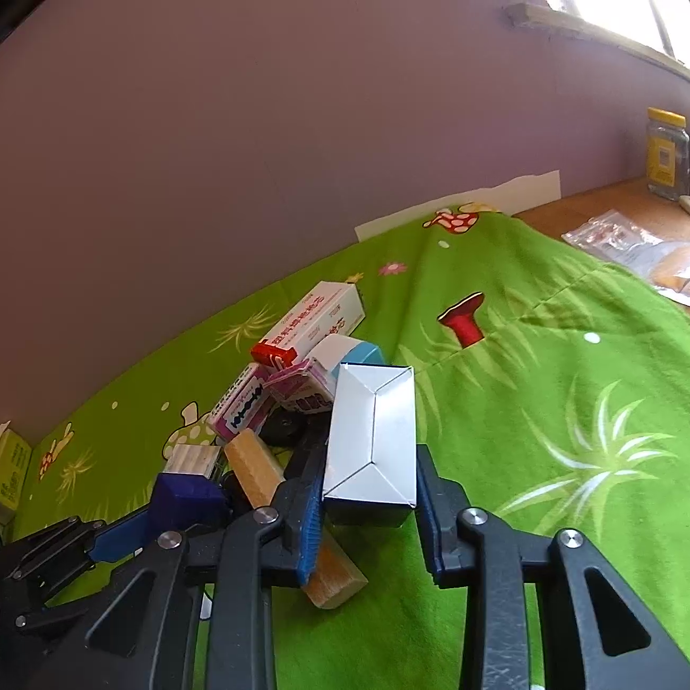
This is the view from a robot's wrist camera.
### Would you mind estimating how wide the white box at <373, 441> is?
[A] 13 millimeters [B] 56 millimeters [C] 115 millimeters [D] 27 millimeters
D

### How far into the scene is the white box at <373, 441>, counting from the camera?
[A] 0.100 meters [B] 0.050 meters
A

